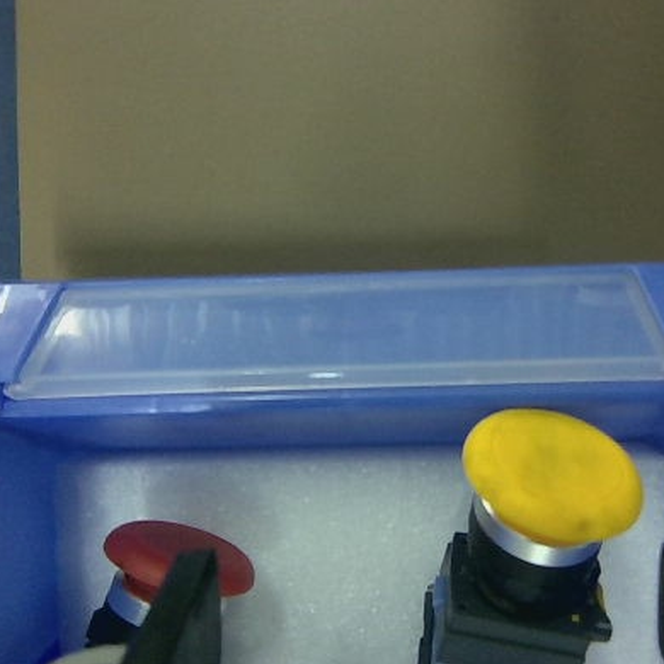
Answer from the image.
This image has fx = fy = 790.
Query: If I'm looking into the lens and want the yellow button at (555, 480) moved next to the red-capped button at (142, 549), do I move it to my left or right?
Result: right
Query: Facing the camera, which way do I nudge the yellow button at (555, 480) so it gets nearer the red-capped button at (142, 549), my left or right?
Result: right
